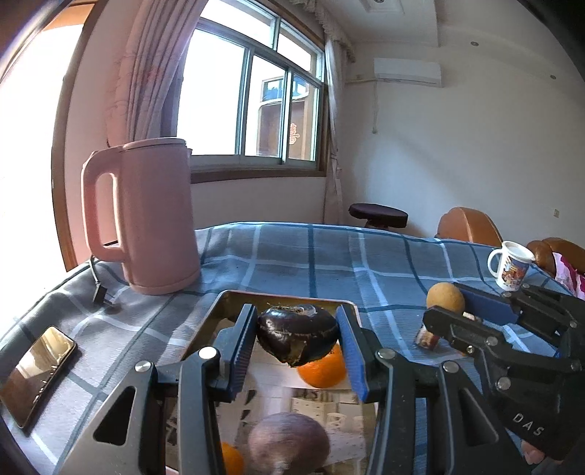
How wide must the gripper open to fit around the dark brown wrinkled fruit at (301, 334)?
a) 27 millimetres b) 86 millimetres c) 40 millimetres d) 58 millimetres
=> c
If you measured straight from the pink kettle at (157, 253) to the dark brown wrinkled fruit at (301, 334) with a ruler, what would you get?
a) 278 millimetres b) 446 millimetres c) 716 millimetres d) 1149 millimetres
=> a
